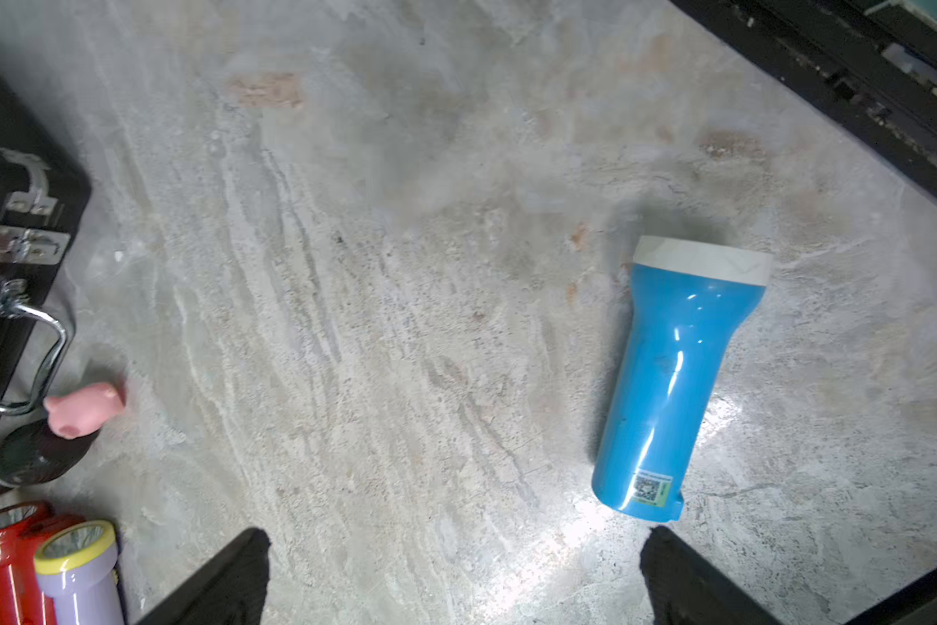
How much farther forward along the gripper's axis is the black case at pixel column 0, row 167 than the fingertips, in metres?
The black case at pixel column 0, row 167 is 0.191m ahead.
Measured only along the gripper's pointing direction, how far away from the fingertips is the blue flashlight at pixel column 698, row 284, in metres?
That'd be 0.074m.
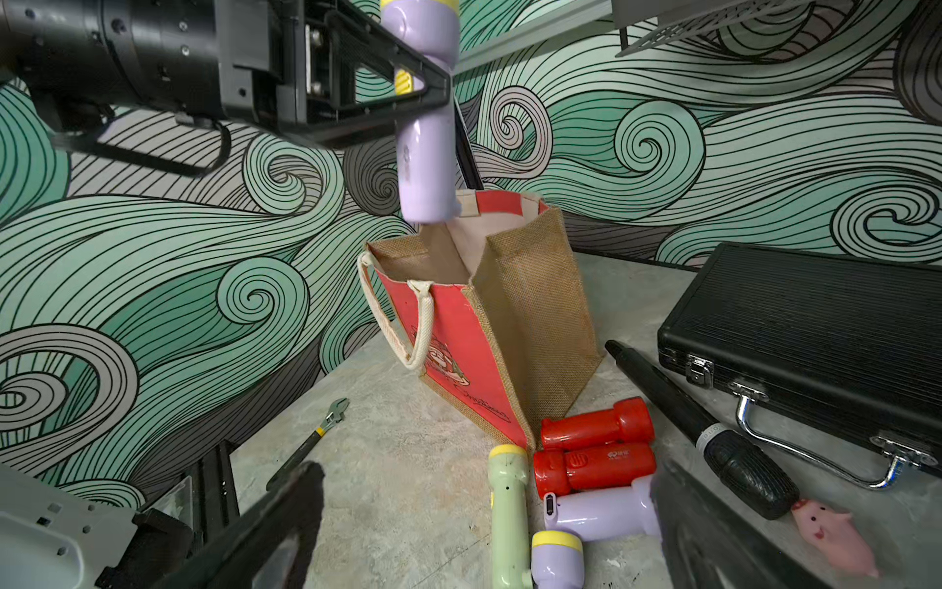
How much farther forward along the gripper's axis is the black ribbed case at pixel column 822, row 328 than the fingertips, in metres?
The black ribbed case at pixel column 822, row 328 is 0.227m ahead.
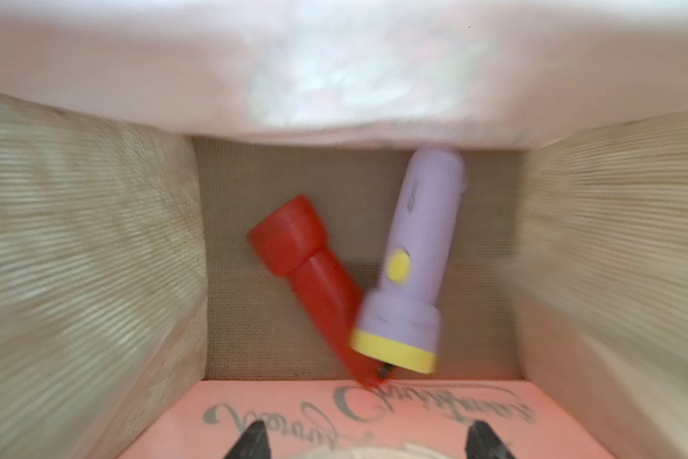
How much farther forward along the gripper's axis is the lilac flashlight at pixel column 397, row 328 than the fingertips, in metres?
The lilac flashlight at pixel column 397, row 328 is 0.098m ahead.
